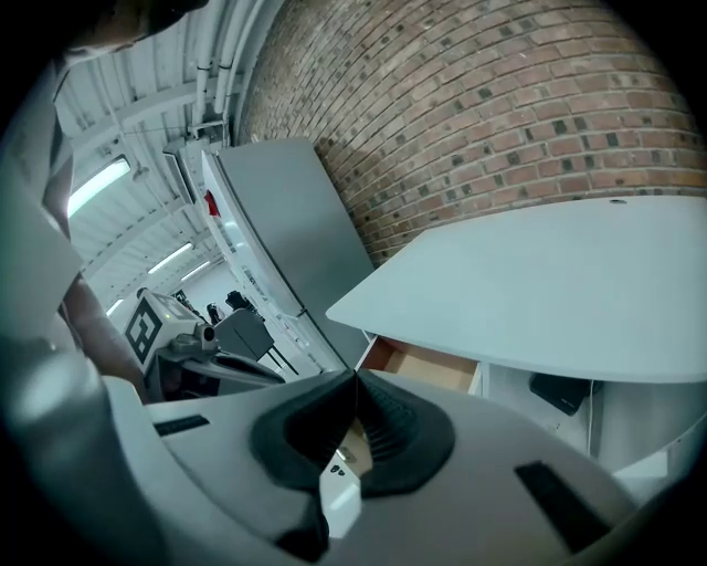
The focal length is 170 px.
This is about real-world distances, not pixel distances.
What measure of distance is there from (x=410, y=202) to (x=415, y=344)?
0.698 metres

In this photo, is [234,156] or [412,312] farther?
[234,156]

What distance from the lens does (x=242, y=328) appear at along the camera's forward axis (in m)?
1.064

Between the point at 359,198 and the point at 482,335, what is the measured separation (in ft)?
3.006

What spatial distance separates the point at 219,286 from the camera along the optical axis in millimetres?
4841

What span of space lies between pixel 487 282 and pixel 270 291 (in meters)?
0.896

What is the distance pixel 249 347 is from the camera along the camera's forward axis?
3.569 feet

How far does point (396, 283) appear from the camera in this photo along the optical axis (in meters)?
0.407

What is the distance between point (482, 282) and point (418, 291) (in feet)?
0.397

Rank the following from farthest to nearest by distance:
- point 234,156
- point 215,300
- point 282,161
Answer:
point 215,300 > point 282,161 > point 234,156

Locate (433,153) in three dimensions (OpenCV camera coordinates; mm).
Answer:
(303, -511, 517)

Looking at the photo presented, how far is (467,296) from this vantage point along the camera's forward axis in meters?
0.240

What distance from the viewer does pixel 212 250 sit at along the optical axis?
4.789m

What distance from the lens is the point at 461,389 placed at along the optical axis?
0.311 meters

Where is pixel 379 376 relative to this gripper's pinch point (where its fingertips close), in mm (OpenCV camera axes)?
(22, 4, -10)

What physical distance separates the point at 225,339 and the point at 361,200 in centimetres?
126.2

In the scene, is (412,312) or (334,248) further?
(334,248)

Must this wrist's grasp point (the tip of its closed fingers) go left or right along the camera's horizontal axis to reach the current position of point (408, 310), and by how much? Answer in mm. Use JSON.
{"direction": "right", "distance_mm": 100}

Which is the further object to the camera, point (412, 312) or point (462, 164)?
point (462, 164)

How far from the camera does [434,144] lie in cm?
49.2

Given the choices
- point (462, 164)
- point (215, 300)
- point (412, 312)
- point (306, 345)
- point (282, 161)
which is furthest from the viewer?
point (215, 300)

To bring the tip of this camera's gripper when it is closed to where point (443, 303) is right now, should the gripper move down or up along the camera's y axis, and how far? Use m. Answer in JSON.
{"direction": "up", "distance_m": 0.023}

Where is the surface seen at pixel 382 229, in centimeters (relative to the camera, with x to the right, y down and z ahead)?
(15.4, -31.3, 91.1)

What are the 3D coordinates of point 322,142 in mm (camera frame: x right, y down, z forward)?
(-196, -843, 803)

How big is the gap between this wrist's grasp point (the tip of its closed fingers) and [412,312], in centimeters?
20.0

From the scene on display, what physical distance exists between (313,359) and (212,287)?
18.516 feet

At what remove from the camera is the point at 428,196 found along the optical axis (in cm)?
63.9
